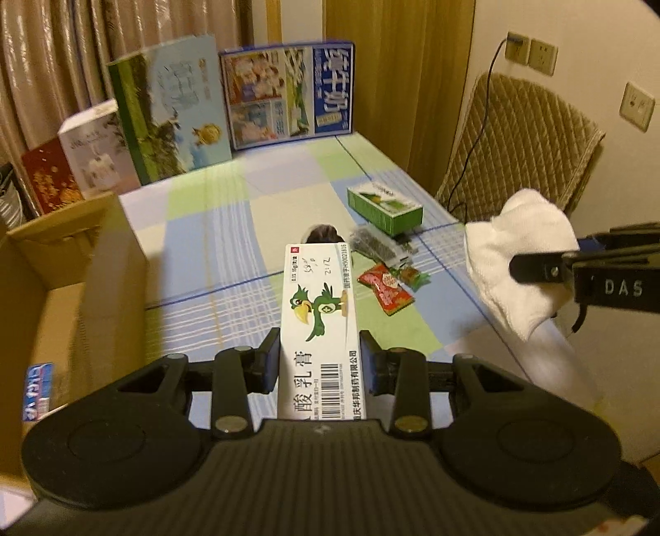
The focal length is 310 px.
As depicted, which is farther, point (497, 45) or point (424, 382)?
point (497, 45)

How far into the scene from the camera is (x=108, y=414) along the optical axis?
5.3 centimetres

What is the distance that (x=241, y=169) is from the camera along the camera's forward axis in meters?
0.58

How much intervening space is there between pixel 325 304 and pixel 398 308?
0.703 ft

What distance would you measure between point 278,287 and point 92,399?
0.32 meters

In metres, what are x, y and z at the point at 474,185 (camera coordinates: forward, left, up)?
(0.862, -0.478, 0.237)

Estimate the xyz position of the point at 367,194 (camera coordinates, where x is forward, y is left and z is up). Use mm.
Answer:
(450, -69, 99)

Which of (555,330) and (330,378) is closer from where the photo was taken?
(330,378)

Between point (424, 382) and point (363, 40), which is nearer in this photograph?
point (424, 382)

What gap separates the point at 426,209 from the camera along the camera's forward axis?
19.19 inches

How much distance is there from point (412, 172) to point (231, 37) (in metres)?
1.03

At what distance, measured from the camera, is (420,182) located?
1056 mm

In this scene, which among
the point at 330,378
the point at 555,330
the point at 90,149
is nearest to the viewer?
the point at 330,378

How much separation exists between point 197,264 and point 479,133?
84.0 cm

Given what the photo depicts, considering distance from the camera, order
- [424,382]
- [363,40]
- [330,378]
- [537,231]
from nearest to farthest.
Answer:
[424,382]
[330,378]
[537,231]
[363,40]

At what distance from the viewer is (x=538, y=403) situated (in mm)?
56

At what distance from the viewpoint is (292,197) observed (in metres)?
0.51

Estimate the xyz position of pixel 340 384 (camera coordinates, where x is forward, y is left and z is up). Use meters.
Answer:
(0.127, -0.008, -0.054)

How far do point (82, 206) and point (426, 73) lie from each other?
0.90 meters

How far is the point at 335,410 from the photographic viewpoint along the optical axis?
12.0 centimetres

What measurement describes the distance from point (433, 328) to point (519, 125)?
26.64 inches

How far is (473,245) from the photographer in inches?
7.54

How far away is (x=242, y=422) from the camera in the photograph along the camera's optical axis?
0.200 ft
